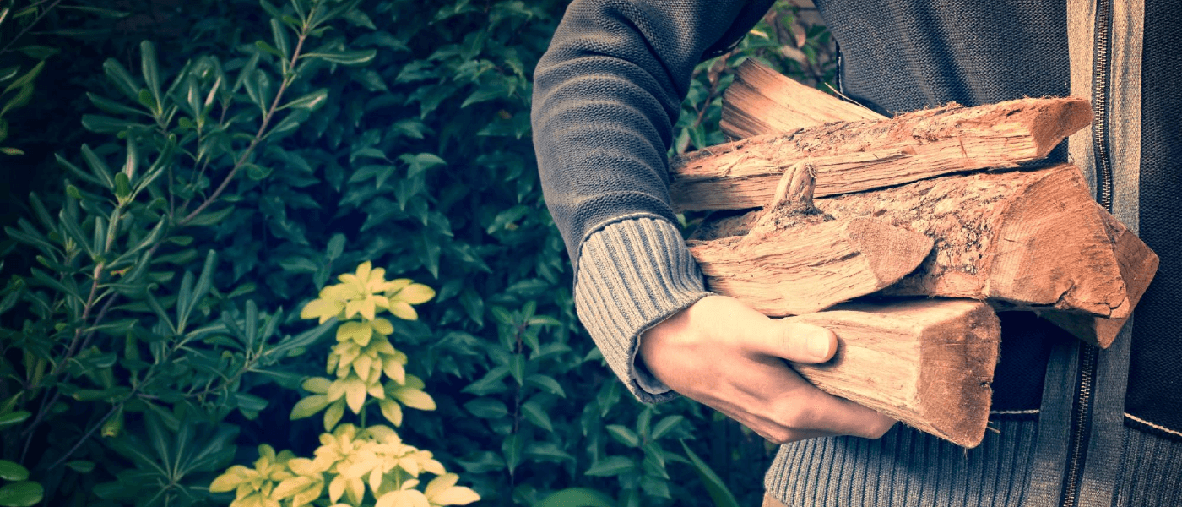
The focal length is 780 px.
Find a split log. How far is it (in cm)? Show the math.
Pixel: (994, 239)
Edge pixels: (703, 228), (1114, 257)
Size in pixels = sqrt((1114 - 703)^2 + (257 - 228)^2) = 412 px
Actual size: about 23.9 cm
Distance from the camera = focal length * actual size / size in pixels = 780 * 23.9 / 412 = 45.2 cm
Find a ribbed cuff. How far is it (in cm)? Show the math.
Pixel: (634, 293)
Edge pixels: (629, 390), (638, 218)
Size in pixels = sqrt((638 - 629)^2 + (390 - 218)^2) = 172 px
Actual size: about 11.7 cm
Distance from the camera = focal length * actual size / size in pixels = 780 * 11.7 / 172 = 53.1 cm
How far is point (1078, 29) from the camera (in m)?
0.520
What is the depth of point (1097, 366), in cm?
51.9
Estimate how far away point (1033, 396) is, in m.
0.548
